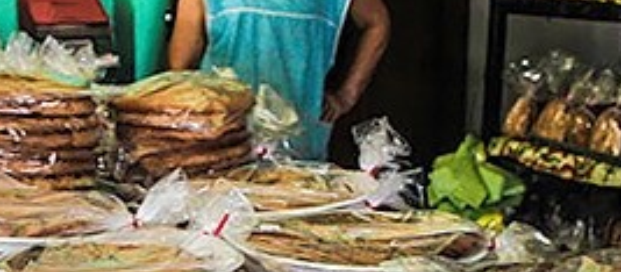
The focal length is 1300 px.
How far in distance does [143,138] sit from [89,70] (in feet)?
0.85

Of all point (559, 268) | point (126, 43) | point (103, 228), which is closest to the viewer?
point (559, 268)

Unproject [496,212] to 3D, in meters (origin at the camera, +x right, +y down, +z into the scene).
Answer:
(0.43, 0.18, 3.08)

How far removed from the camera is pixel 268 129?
2.25m

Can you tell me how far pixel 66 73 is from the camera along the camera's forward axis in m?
2.16

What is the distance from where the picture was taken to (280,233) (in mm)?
1567

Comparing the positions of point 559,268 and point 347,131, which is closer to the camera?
point 559,268

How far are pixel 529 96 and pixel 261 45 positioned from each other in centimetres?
73

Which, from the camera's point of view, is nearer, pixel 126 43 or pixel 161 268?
pixel 161 268

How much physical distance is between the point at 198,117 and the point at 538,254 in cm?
72

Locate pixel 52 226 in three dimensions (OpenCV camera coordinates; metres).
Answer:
(-0.32, 0.11, 1.60)

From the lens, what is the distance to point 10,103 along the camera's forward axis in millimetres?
1983

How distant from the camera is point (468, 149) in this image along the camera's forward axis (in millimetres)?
3163

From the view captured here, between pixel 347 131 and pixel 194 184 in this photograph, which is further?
pixel 347 131

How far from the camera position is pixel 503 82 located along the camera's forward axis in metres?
3.16

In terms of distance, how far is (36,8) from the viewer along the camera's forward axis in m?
3.37

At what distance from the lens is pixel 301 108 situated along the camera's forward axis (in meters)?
3.41

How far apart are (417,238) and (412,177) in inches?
16.9

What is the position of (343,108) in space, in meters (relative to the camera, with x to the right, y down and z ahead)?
(0.09, -0.07, 3.49)

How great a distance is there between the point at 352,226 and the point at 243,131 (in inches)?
21.4

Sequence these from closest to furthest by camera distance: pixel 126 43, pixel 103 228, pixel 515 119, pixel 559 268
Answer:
pixel 559 268, pixel 103 228, pixel 515 119, pixel 126 43

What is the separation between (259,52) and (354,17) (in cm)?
31

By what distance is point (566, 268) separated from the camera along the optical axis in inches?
52.8
